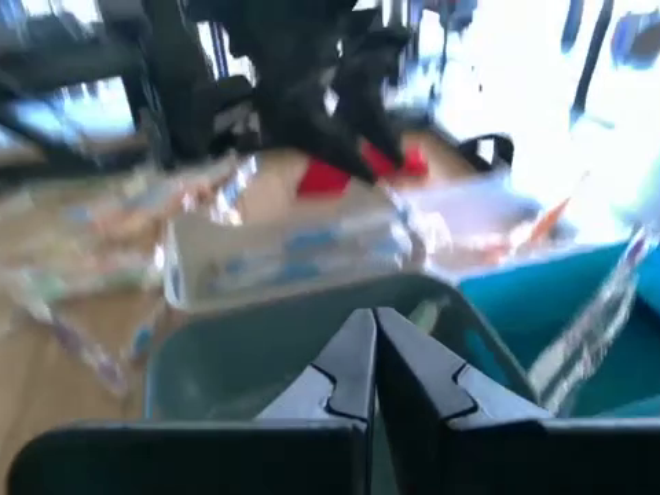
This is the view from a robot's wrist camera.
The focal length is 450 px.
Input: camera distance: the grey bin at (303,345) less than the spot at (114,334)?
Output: Yes
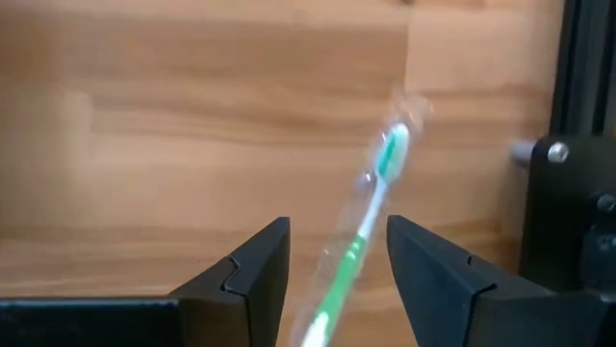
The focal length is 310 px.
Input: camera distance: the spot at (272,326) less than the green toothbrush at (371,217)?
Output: Yes
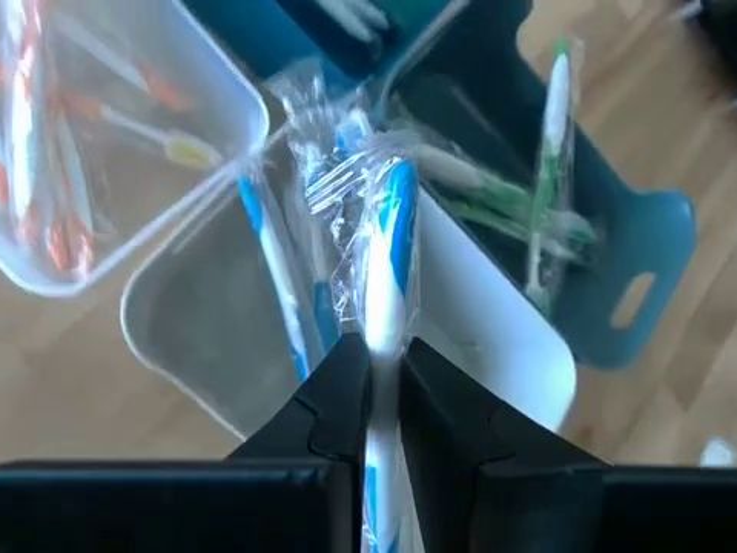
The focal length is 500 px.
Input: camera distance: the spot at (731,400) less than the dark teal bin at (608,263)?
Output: No
